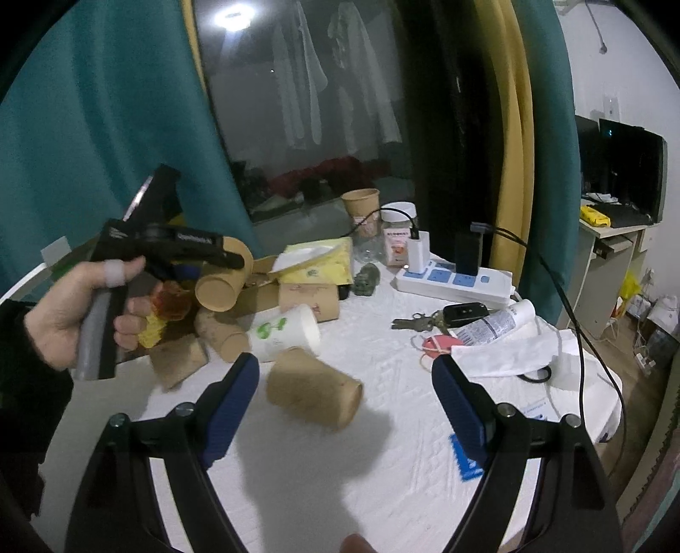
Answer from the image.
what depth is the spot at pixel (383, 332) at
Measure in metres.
Estimated at 0.37 m.

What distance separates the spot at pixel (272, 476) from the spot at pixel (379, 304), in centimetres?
Best guess: 30 cm.

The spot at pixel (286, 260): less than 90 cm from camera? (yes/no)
Yes

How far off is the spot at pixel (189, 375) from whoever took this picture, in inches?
I'd estimate 14 in.

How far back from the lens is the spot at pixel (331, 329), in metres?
Its depth is about 0.40 m.

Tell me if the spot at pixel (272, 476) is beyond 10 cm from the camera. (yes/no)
Yes

